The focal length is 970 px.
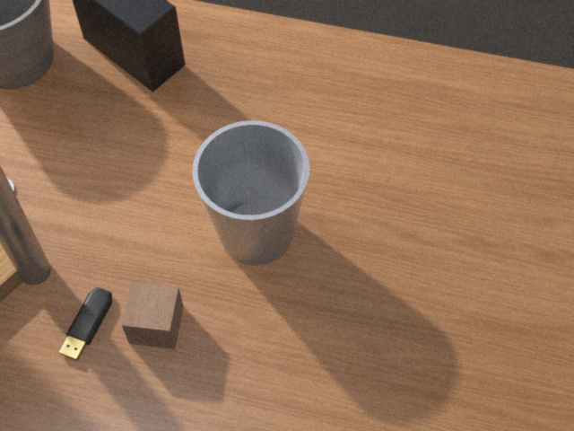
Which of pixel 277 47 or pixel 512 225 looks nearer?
pixel 512 225

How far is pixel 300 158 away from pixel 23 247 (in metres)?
0.174

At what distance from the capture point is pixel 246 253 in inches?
24.01

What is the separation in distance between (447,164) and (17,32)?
0.989 ft

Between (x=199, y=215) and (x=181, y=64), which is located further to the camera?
(x=181, y=64)

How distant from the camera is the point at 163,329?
577mm

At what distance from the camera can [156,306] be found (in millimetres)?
584

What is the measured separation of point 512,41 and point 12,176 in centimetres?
63.8

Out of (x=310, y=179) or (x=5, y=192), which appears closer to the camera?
(x=5, y=192)

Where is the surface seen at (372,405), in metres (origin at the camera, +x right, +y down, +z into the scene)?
(0.051, 0.113, 0.582)

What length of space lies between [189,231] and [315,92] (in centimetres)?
14.0

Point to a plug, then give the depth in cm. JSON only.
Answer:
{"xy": [86, 322], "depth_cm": 60.3}

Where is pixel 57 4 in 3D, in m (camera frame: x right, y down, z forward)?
(-0.175, -0.161, 0.741)

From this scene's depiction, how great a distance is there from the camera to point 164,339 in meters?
0.590

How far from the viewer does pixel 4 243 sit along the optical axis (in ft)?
1.891

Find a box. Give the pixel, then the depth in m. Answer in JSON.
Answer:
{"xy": [134, 36], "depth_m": 0.651}

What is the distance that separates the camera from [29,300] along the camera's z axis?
0.619 m

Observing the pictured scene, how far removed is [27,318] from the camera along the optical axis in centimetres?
61.3

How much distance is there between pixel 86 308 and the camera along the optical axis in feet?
1.994
